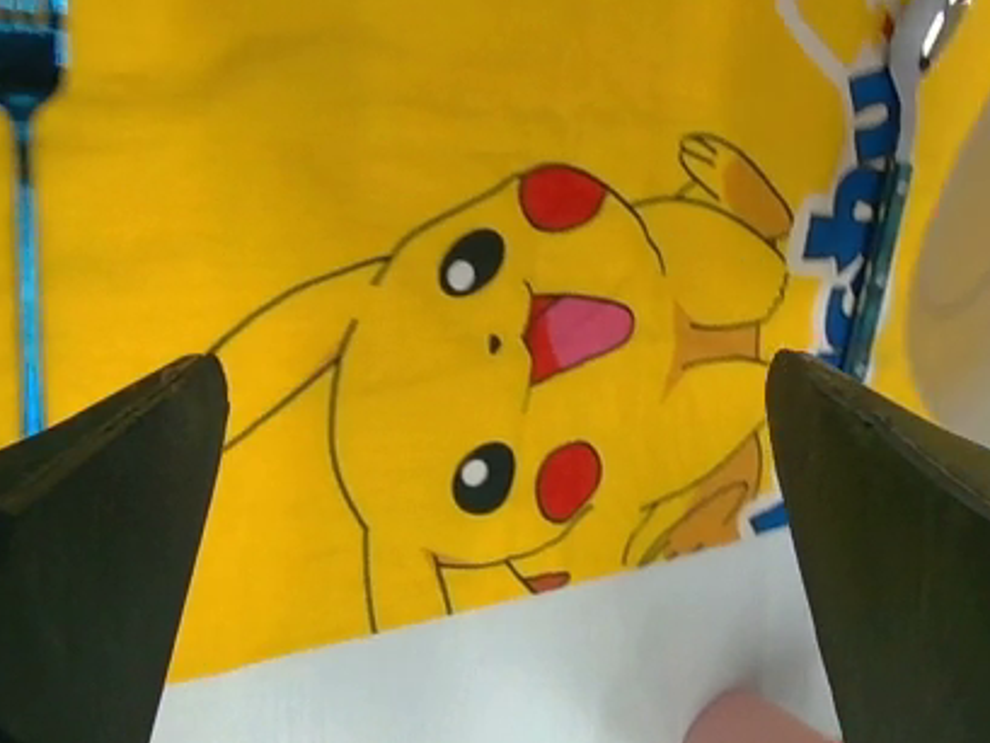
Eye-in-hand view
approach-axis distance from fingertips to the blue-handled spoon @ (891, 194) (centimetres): 24.0
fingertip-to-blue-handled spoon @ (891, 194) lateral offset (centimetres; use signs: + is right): 19.4
